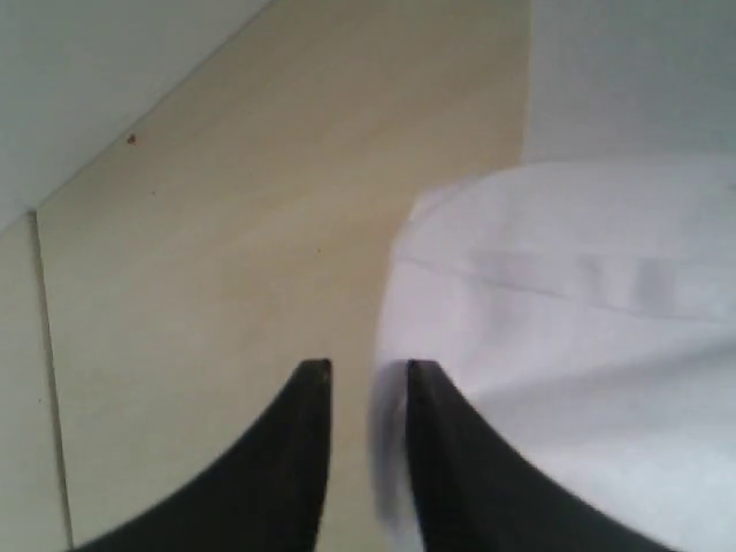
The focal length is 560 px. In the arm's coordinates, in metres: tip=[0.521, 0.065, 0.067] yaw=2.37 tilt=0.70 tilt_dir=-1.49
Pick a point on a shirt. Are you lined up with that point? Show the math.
Shirt: at (576, 344)
Spot straight below the gripper: (517, 359)
Gap right in the image ≈ 0.021 m
Gap up in the image ≈ 0.006 m
Image right, in the arm's axes = (cos(yaw), sin(yaw)) = (cos(2.37), sin(2.37)) = (-0.717, 0.697)
Image up, in the arm's axes = (-sin(yaw), cos(yaw)) = (-0.697, -0.717)
Move = gap right * image right + gap up * image up = 0.021 * (-0.717, 0.697) + 0.006 * (-0.697, -0.717) = (-0.019, 0.010) m
New position = tip + move = (0.521, 0.065) + (-0.019, 0.010) = (0.502, 0.075) m
Length of the move = sqrt((-0.019)^2 + 0.010^2) = 0.021 m
Lined up (within 0.02 m)? 0.021 >= 0.02, so no
